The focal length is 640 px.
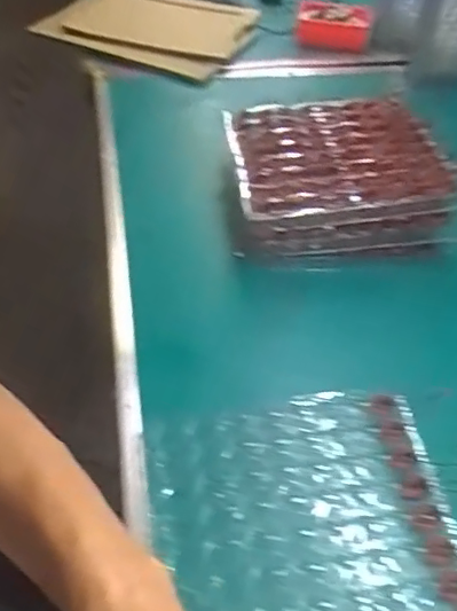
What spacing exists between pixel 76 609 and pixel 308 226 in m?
0.64

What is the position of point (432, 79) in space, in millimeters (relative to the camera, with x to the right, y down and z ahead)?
(433, -477, 1382)

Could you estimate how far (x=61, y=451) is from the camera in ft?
1.13

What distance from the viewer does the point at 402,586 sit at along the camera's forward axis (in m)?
0.56

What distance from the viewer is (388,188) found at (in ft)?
2.82

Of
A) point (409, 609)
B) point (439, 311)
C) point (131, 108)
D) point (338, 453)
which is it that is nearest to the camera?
point (409, 609)

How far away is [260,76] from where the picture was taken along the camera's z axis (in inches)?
50.18

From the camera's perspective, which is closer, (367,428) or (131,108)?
(367,428)

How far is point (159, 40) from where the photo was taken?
1329mm

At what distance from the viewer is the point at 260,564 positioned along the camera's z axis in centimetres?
56.4

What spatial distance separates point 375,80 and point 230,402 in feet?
2.68

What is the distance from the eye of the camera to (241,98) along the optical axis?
1.33 meters

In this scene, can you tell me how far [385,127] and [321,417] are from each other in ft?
1.60

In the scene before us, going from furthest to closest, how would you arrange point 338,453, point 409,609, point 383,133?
point 383,133 > point 338,453 > point 409,609

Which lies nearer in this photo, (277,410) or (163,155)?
(277,410)

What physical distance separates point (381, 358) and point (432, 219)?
0.659ft

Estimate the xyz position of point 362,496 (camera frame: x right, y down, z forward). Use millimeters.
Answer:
(132, 189, 619)

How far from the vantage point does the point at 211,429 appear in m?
0.66

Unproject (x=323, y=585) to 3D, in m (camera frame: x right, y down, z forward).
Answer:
(0.085, 0.249, 0.556)

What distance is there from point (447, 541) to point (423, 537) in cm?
2.3

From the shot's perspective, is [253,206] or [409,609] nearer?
[409,609]

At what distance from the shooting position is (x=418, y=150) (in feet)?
2.97

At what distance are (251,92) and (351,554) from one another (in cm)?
97.7
